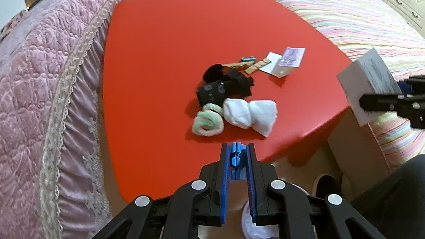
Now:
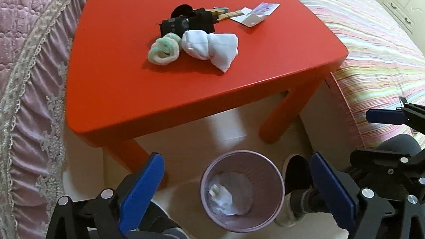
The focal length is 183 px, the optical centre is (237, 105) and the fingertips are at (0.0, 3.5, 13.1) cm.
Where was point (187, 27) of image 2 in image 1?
[223, 92]
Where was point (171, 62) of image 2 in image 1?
[216, 134]
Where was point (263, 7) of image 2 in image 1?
[290, 54]
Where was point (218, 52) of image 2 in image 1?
[260, 121]
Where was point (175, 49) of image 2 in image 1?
[219, 123]
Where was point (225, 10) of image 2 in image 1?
[253, 61]
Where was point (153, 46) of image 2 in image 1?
[196, 120]
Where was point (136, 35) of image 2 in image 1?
[169, 95]
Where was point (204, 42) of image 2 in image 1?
[246, 113]
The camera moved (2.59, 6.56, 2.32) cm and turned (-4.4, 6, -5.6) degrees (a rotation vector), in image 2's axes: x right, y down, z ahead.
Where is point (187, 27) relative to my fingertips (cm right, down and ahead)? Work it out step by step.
In image 1: (223, 92)
Lens distortion: too large to triangulate
Estimated depth ≈ 22.9 cm
Right of the camera ≈ -6.9 cm
Down from the camera ≈ -10.8 cm
From the fingertips = (right, down, depth) − fingertips = (-6.9, -10.8, 22.9) − (0.0, 3.5, 13.1) = (-6.9, -14.3, 9.8) cm
Would closing now pinch that exact spot? no
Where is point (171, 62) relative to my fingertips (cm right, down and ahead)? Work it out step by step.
In image 1: (216, 134)
Lens distortion: small
Without the rotation = (216, 134) rotated by (4.4, -6, 5.6) degrees = (194, 117)
Shift in y = 117 − 62 = 55 px
Pixels from centre = 117 − 105 = 12 px
Depth = (focal length × move down − pixels from centre × move ahead) / shift = (183 × 6.56 − 12 × 2.32) / 55 = (1200.48 − 27.84) / 55 = 1172.64 / 55 = 21.3 cm
Right of the camera ≈ -8.3 cm
Down from the camera ≈ -5.3 cm
From the fingertips = (right, down, depth) − fingertips = (-8.3, -5.3, 21.3) − (0.0, 3.5, 13.1) = (-8.3, -8.8, 8.2) cm
Would closing now pinch that exact spot? no
